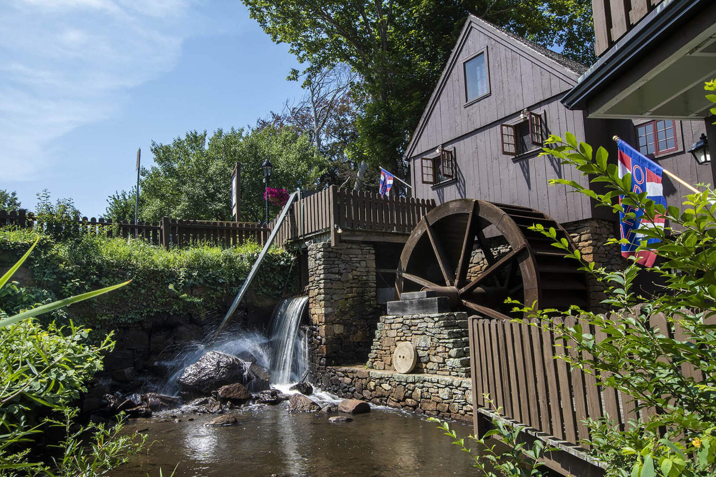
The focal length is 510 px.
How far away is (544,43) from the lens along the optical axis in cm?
1933

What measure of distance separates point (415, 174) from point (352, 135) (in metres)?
14.2

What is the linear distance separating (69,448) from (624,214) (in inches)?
83.1

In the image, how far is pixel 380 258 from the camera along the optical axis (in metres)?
12.5

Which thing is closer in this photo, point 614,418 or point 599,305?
point 614,418

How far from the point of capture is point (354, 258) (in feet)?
36.4

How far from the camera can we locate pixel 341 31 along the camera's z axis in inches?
741

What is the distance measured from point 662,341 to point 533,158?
9.38 metres

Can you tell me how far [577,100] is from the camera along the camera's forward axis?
376 cm

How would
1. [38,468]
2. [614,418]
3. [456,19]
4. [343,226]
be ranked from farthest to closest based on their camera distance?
[456,19]
[343,226]
[614,418]
[38,468]

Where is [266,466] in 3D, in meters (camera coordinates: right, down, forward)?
(-0.99, 2.45, 5.45)

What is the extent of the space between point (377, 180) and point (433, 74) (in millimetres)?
6953

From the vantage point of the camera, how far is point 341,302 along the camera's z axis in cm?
1078

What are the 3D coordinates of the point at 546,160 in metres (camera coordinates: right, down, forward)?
(3.69, -1.53, 9.95)

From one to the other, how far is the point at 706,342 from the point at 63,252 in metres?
11.4

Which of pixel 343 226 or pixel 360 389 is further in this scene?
pixel 343 226

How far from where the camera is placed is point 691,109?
3.96 m

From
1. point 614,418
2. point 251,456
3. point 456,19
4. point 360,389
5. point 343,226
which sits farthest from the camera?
point 456,19

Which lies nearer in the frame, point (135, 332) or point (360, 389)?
point (360, 389)

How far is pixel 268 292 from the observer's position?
12562 millimetres

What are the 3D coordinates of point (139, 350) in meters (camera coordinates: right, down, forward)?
(-4.62, 2.36, 10.74)

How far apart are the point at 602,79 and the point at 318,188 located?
70.6 feet

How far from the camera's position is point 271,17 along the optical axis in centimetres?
1930
